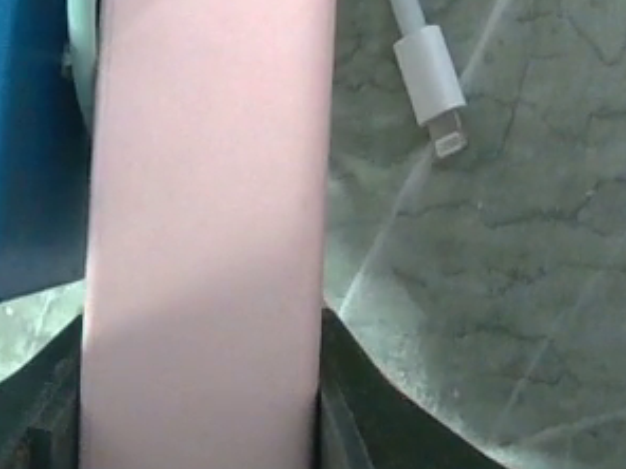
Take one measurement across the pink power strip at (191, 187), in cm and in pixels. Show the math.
True size: about 2.6 cm
Edge pixels: (94, 183), (324, 194)
Size in the image = sqrt((324 - 94)^2 + (194 - 183)^2) = 230 px
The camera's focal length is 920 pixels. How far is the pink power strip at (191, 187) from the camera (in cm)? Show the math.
Distance = focal length * true size / size in the image = 920 * 2.6 / 230 = 10.4 cm
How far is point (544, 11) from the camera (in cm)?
13.9
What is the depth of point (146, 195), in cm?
10.4
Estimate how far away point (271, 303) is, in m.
0.10
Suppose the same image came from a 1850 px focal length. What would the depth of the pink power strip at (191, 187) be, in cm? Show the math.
Distance = focal length * true size / size in the image = 1850 * 2.6 / 230 = 20.9 cm
